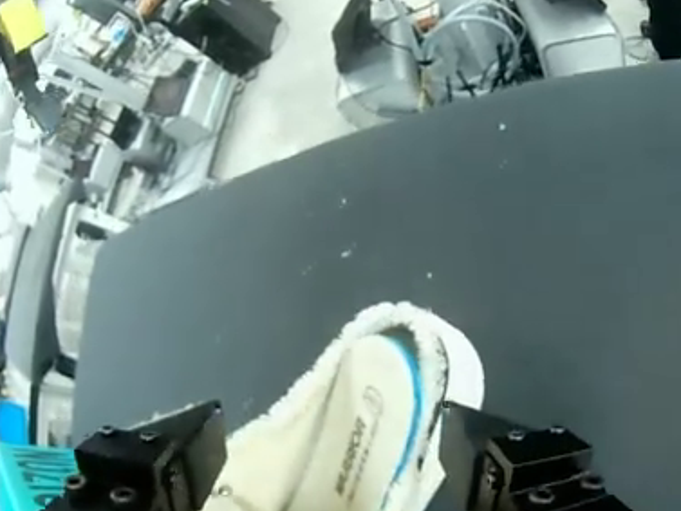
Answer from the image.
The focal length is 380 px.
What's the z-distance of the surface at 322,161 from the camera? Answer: around 12.2 inches
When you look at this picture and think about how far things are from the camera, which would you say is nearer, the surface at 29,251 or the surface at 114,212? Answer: the surface at 29,251
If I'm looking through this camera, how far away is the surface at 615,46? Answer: around 24.3 inches
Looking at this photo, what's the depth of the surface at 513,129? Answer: around 8.6 inches
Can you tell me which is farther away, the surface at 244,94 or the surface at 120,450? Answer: the surface at 244,94
